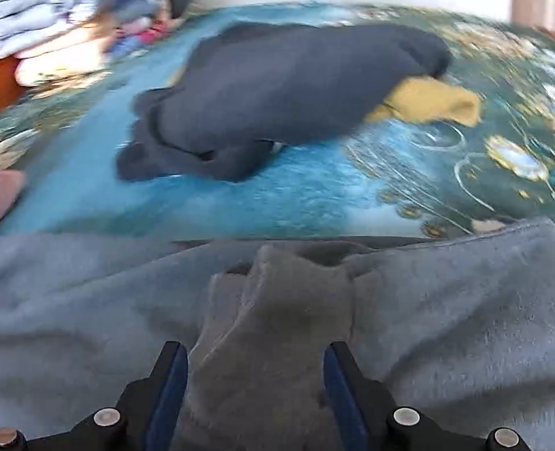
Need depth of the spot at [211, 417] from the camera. Around 12.6 cm
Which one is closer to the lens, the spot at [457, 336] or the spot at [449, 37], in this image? The spot at [457, 336]
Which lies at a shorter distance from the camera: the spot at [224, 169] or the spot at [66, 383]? The spot at [66, 383]
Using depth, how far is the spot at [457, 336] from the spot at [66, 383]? Around 20.6 cm
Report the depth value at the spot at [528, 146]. Around 32.6 cm
